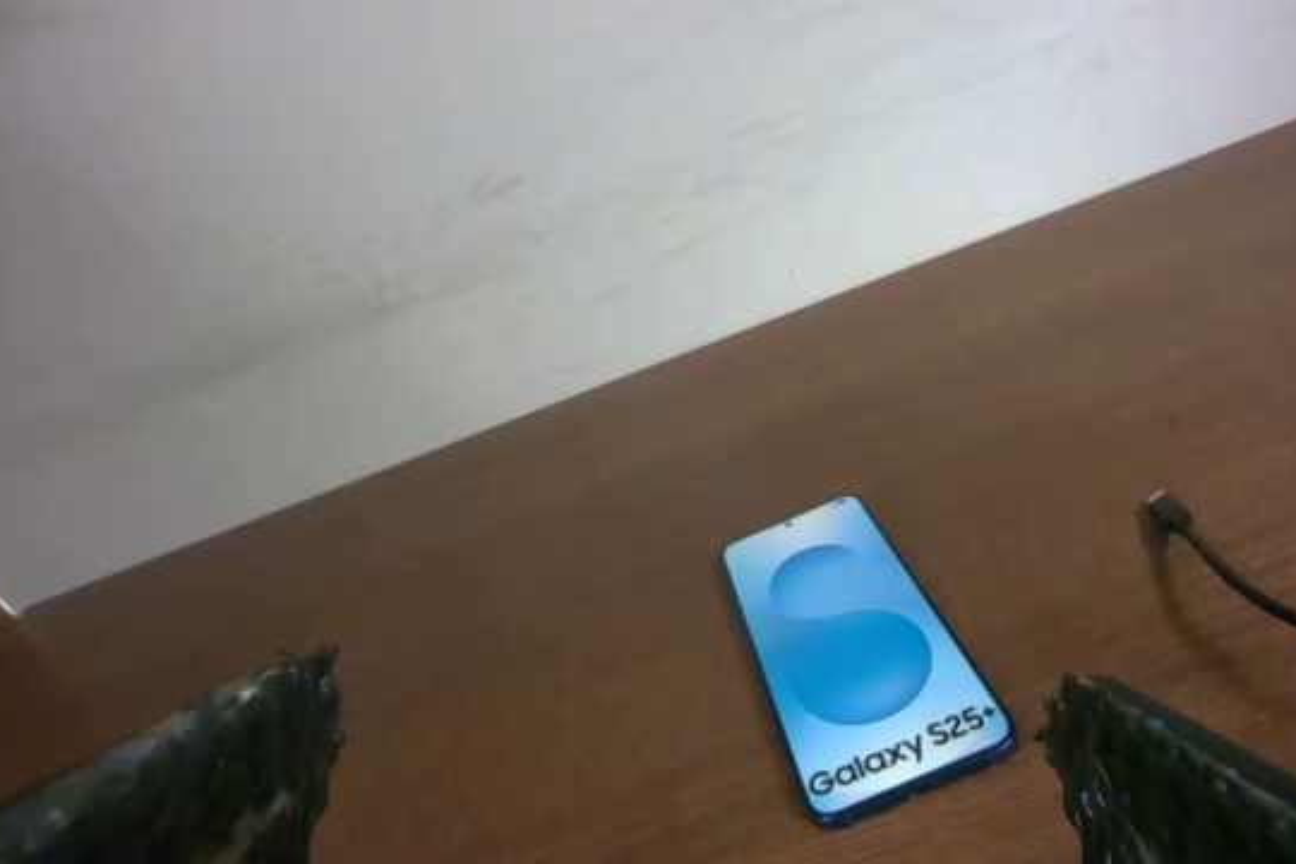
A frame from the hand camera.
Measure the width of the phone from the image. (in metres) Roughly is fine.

0.07 m

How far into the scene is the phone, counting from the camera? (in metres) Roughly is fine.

0.28 m

